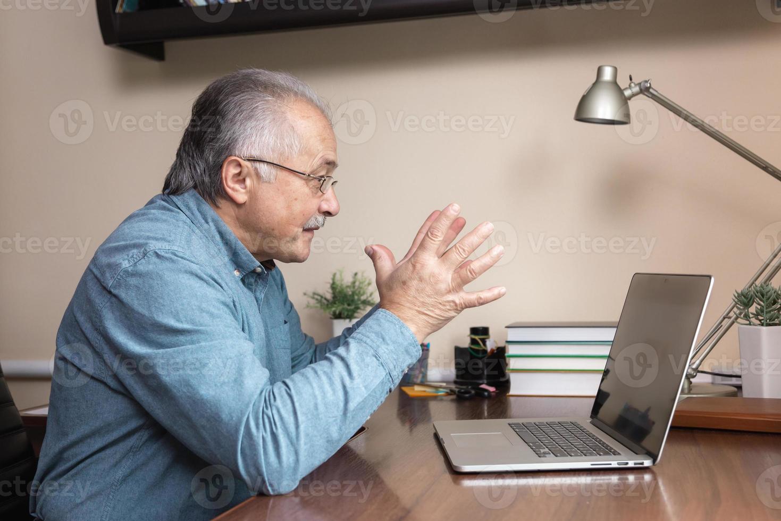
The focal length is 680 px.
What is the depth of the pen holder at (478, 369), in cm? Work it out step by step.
Opposite edges: (454, 365), (507, 365)
Real size ≈ 12.7 cm
Apparent size = 507 - 454 = 53 px
Distance = focal length · real size / apparent size = 680 · 12.7 / 53 = 162.9 cm
